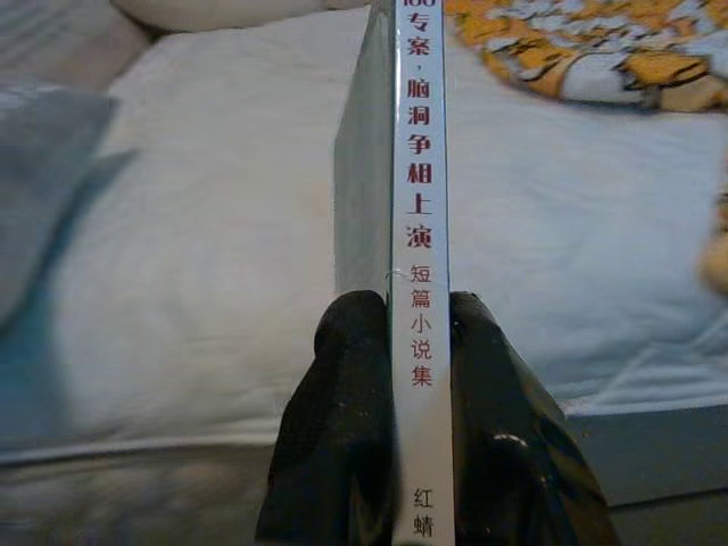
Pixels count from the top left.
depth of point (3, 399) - 38 centimeters
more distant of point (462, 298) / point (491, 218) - Point (491, 218)
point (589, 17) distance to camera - 86 centimeters
